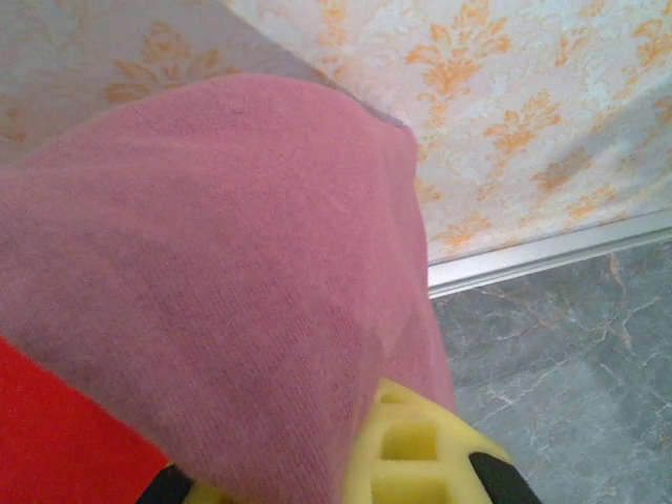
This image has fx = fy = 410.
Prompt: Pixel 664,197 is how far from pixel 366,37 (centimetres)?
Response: The real-world distance between pixel 366,37 and pixel 664,197 is approximately 43.3 centimetres.

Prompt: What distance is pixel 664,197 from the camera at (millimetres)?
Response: The distance from the camera to pixel 664,197 is 446 millimetres.

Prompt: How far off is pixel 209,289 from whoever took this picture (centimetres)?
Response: Pixel 209,289 appears at a camera distance of 6.8 centimetres.

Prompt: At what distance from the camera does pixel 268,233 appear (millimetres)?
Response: Pixel 268,233 sits 78 millimetres from the camera.

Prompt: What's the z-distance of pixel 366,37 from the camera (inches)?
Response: From where the picture was taken, pixel 366,37 is about 7.5 inches away.

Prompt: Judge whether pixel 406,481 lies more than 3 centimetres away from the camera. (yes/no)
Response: Yes

